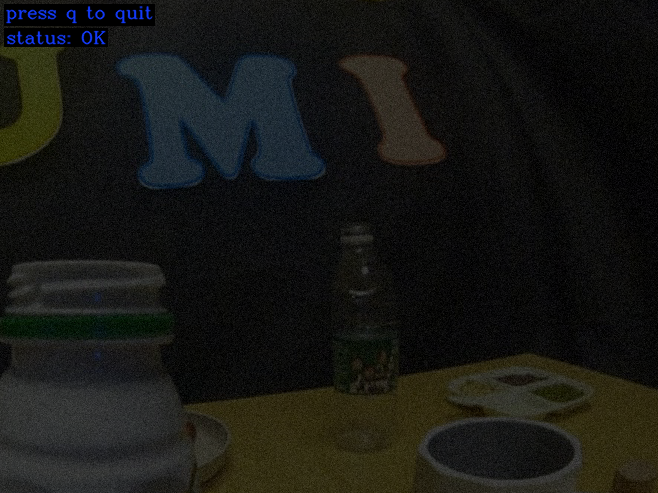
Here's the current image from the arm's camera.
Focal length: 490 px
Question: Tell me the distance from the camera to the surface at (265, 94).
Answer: 88.3 cm

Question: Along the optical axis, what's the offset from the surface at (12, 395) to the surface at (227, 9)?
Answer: 82.3 cm

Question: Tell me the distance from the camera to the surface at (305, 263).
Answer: 84.8 cm

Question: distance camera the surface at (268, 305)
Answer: 80.9 cm

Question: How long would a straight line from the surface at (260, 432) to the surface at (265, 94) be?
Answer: 68.2 cm

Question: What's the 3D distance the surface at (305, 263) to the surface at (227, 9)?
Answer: 61.2 cm

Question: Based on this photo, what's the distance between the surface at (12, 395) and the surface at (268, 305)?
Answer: 73.7 cm

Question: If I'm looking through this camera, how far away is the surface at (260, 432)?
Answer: 47.8 cm

